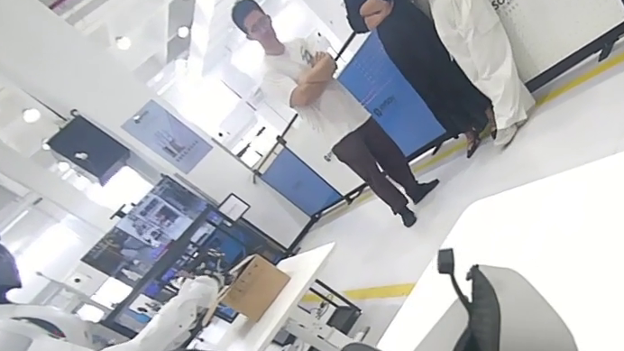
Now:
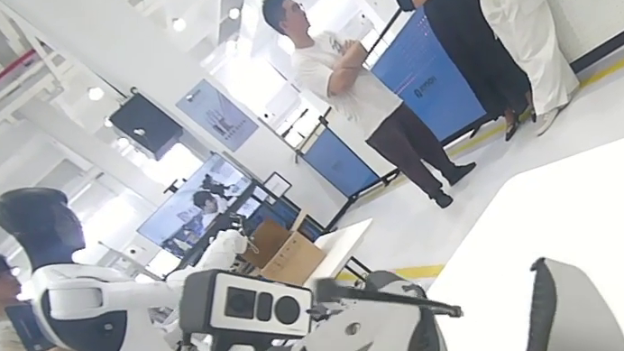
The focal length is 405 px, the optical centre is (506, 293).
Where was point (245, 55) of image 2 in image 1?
[196, 74]
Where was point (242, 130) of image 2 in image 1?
[194, 151]
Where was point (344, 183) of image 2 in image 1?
[305, 202]
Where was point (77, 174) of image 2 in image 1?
[11, 200]
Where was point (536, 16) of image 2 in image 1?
[492, 36]
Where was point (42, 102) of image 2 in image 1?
out of view
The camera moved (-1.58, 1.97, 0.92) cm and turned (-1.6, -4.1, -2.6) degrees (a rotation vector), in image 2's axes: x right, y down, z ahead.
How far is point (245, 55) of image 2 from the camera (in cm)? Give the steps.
In image 1: (196, 74)
Lens distortion: small
Corrected for the turn = (196, 74) rotated by (1.6, 4.1, 2.6) degrees = (245, 58)
Parallax in y = 58 − 55 = 3 px, too small to triangulate
Estimated depth ≈ 451.8 cm
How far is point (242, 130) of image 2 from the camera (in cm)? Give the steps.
In image 1: (194, 151)
Lens distortion: small
Corrected for the turn = (194, 151) rotated by (1.6, 4.1, 2.6) degrees = (242, 133)
Parallax in y = 133 − 130 = 3 px, too small to triangulate
Estimated depth ≈ 383.3 cm
